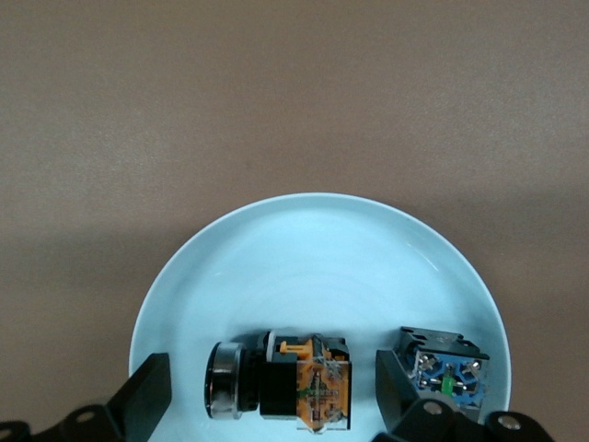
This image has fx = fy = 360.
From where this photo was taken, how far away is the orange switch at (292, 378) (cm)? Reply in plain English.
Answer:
15.8 centimeters.
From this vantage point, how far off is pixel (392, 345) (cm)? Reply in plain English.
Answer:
Roughly 18.4 centimeters from the viewpoint.
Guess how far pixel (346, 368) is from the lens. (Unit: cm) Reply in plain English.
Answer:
The depth is 16.0 centimeters.
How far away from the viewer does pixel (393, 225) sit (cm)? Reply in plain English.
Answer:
17.1 centimeters from the camera.
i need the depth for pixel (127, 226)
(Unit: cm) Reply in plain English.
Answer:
Pixel (127, 226) sits about 18.8 centimeters away.
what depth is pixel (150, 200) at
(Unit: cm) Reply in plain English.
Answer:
Close to 18.6 centimeters.
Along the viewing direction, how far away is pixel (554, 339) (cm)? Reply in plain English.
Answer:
Maybe 18.4 centimeters.
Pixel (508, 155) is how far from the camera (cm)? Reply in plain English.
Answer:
Roughly 17.7 centimeters.
